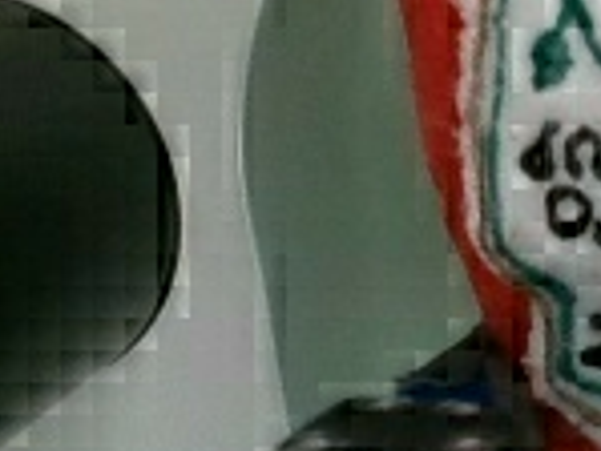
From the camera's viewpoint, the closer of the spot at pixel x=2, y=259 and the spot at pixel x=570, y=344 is the spot at pixel x=570, y=344.
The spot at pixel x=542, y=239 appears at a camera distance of 14.5 cm.
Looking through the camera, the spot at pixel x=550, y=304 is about 14.6 cm away.
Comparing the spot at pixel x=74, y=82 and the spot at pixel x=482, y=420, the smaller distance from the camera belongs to the spot at pixel x=482, y=420.
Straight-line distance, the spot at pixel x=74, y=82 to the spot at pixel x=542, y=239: 13.7 cm.
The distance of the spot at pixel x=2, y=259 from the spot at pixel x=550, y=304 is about 11.6 cm.
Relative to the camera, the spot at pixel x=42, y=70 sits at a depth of 25.2 cm.
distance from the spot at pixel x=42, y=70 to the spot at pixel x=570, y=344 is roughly 14.2 cm
